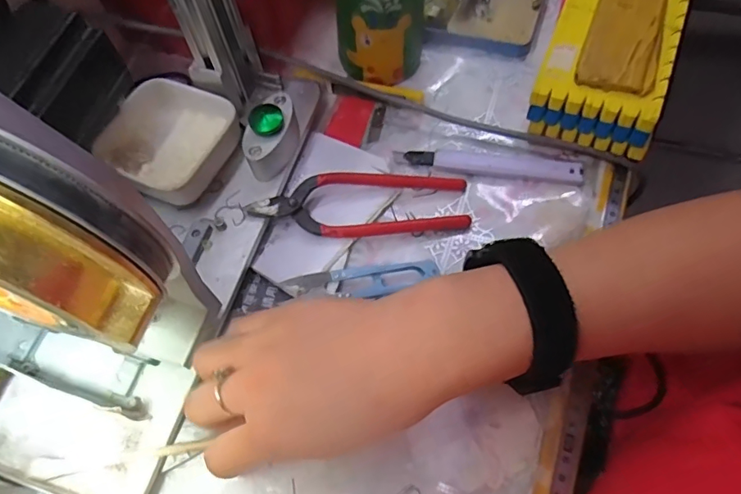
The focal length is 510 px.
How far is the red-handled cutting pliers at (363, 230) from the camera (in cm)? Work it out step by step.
Opposite edges: (252, 215), (469, 215)
True size parallel to the image plane ~ 14.8 cm
Apparent size = 469 - 252 = 217 px
Distance = focal length * true size / apparent size = 510 * 14.8 / 217 = 34.8 cm
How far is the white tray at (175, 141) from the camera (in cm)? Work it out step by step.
Opposite edges: (214, 94), (141, 192)
True size parallel to the image plane ~ 8.5 cm
Apparent size = sqrt((214 - 141)**2 + (192 - 94)**2) = 122 px
Distance = focal length * true size / apparent size = 510 * 8.5 / 122 = 35.5 cm
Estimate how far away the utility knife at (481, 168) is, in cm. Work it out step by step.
Opposite edges: (399, 155), (583, 172)
True size parallel to the image plane ~ 13.2 cm
Apparent size = sqrt((583 - 399)**2 + (172 - 155)**2) = 185 px
Distance = focal length * true size / apparent size = 510 * 13.2 / 185 = 36.4 cm
